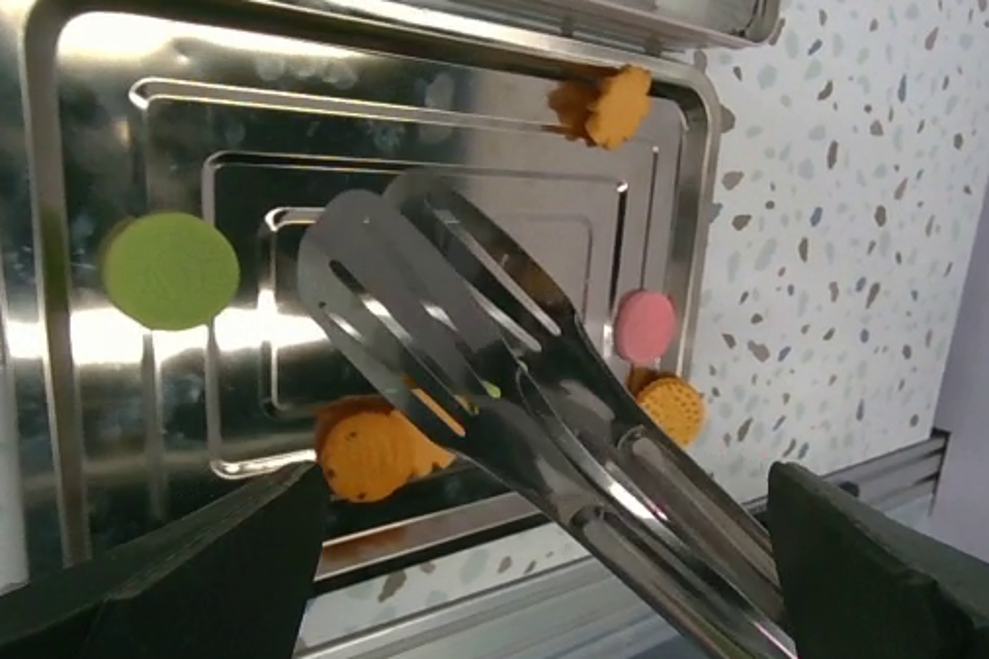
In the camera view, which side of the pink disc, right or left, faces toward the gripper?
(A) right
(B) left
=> B
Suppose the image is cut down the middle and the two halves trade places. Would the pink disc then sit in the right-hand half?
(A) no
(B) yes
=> A
